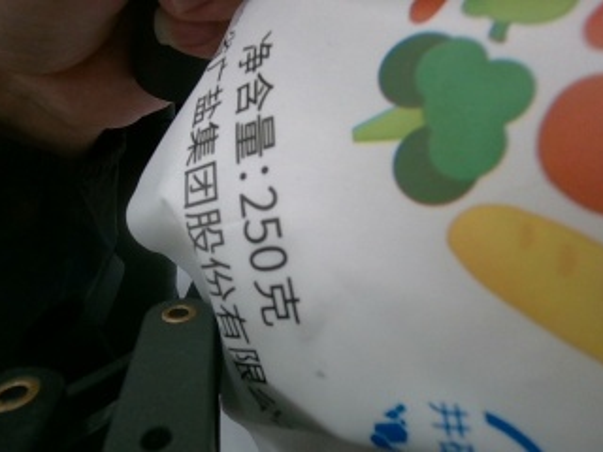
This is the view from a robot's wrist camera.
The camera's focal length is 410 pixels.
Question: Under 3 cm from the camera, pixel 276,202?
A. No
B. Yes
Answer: A

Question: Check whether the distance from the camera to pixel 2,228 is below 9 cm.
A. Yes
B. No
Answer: B

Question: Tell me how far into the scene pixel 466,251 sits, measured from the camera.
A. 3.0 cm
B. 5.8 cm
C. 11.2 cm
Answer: B

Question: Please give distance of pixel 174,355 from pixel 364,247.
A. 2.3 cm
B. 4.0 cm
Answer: B

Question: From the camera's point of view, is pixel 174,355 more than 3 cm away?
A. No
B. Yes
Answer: B

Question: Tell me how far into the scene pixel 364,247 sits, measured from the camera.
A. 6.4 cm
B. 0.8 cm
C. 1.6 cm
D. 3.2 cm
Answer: A

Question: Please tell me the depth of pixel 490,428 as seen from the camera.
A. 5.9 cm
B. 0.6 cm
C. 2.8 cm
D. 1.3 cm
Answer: A

